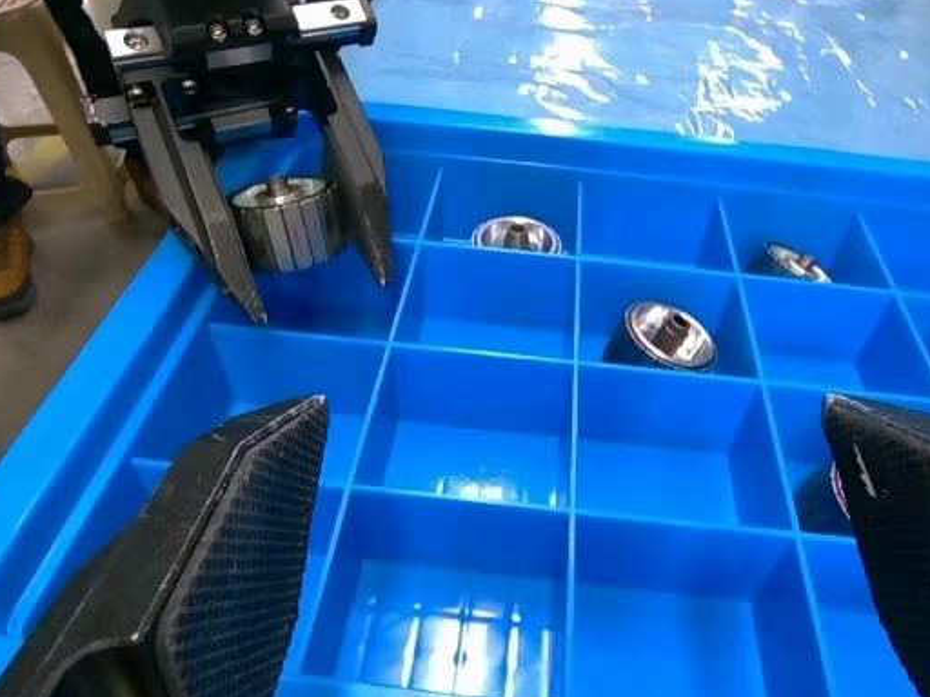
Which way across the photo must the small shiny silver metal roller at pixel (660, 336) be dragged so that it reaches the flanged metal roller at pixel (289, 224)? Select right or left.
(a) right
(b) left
b
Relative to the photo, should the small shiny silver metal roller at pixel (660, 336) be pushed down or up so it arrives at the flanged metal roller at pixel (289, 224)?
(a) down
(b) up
b
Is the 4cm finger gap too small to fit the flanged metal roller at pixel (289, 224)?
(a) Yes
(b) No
b
